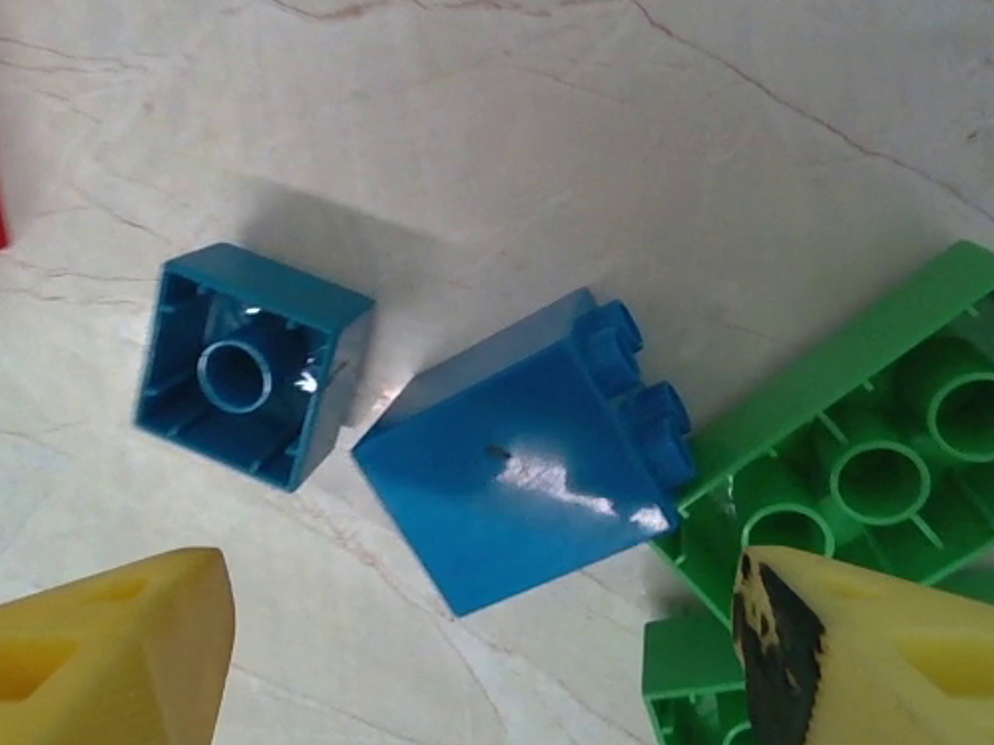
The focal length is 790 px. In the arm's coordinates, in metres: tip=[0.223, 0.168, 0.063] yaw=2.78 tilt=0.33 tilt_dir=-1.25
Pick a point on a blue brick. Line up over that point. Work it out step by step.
Blue brick: pixel (524, 461)
Spot straight below the gripper: (510, 505)
Error right in the image ~ 0.002 m
Error up in the image ~ 0.007 m
Image right, in the arm's axes = (cos(yaw), sin(yaw)) = (cos(2.78), sin(2.78)) = (-0.935, 0.354)
Image up, in the arm's axes = (-sin(yaw), cos(yaw)) = (-0.354, -0.935)
Move = error right * image right + error up * image up = 0.002 * (-0.935, 0.354) + 0.007 * (-0.354, -0.935) = (-0.004, -0.006) m
Target = tip + move = (0.223, 0.168) + (-0.004, -0.006) = (0.219, 0.162) m
Length of the move = sqrt((-0.004)**2 + (-0.006)**2) = 0.007 m
Lined up before moving (within 0.02 m)? 0.007 < 0.02, so yes
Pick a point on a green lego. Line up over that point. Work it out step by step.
Green lego: pixel (949, 419)
Spot straight below the gripper: (510, 505)
Error right in the image ~ 0.062 m
Error up in the image ~ 0.012 m
Image right, in the arm's axes = (cos(yaw), sin(yaw)) = (cos(2.78), sin(2.78)) = (-0.935, 0.354)
Image up, in the arm's axes = (-sin(yaw), cos(yaw)) = (-0.354, -0.935)
Move = error right * image right + error up * image up = 0.062 * (-0.935, 0.354) + 0.012 * (-0.354, -0.935) = (-0.062, 0.011) m
Target = tip + move = (0.223, 0.168) + (-0.062, 0.011) = (0.161, 0.179) m
Length of the move = sqrt((-0.062)**2 + 0.011**2) = 0.063 m
Lined up before moving (within 0.02 m)? 0.063 >= 0.02, so no
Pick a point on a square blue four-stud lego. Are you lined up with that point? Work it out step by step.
Square blue four-stud lego: pixel (259, 341)
Spot straight below the gripper: (510, 505)
Error right in the image ~ -0.045 m
Error up in the image ~ 0.019 m
Image right, in the arm's axes = (cos(yaw), sin(yaw)) = (cos(2.78), sin(2.78)) = (-0.935, 0.354)
Image up, in the arm's axes = (-sin(yaw), cos(yaw)) = (-0.354, -0.935)
Move = error right * image right + error up * image up = -0.045 * (-0.935, 0.354) + 0.019 * (-0.354, -0.935) = (0.035, -0.034) m
Target = tip + move = (0.223, 0.168) + (0.035, -0.034) = (0.258, 0.134) m
Length of the move = sqrt(0.035**2 + (-0.034)**2) = 0.049 m
Lined up (within 0.02 m)? 0.049 >= 0.02, so no
